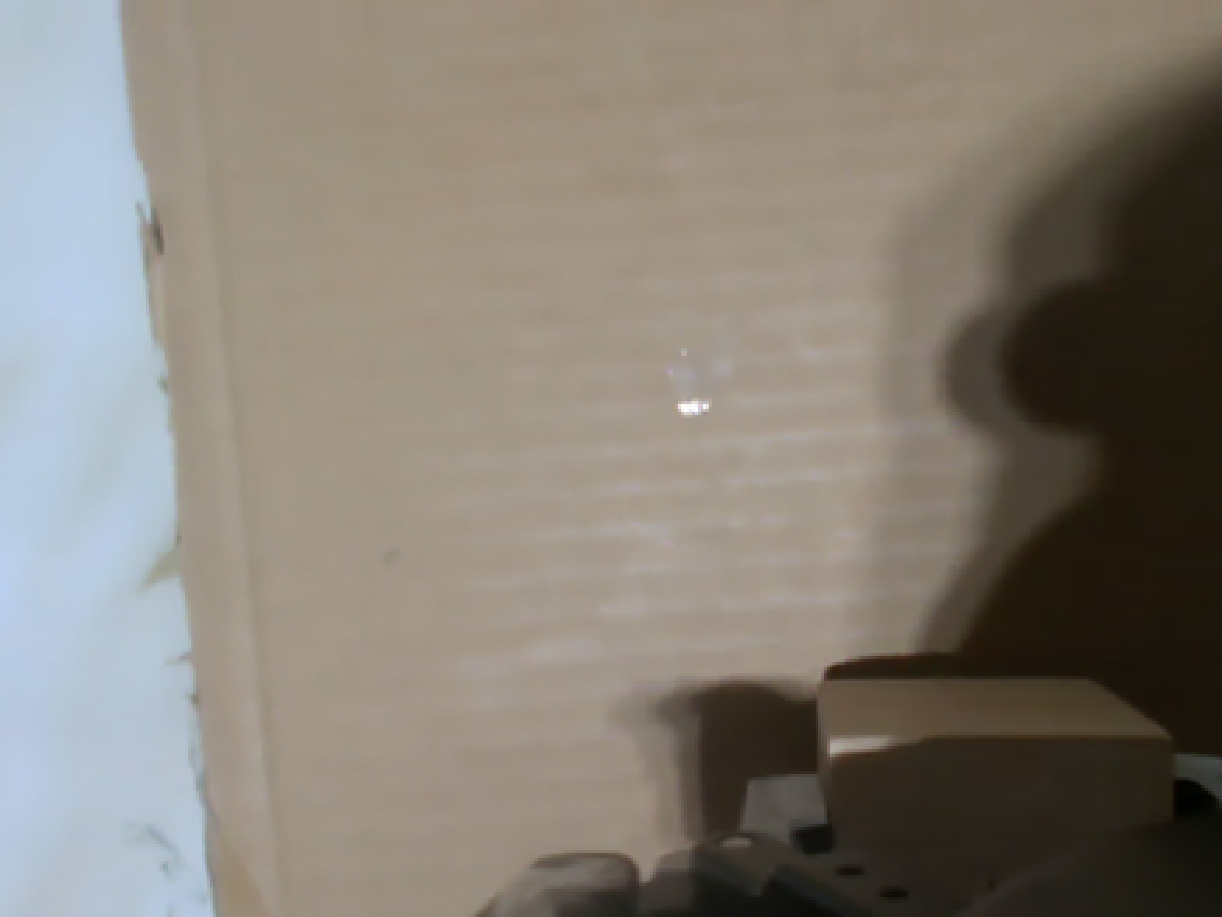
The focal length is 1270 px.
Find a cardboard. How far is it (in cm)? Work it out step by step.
Location: (985, 772)
Opposite edges: (826, 789), (1174, 781)
Size in pixels = √((1174 − 826)² + (789 − 781)²) = 348 px
Real size ≈ 4.5 cm
Distance from the camera = focal length × real size ÷ size in pixels = 1270 × 4.5 ÷ 348 = 16.4 cm
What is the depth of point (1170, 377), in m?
0.241
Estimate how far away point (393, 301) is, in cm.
24.6
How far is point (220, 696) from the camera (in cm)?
25.2
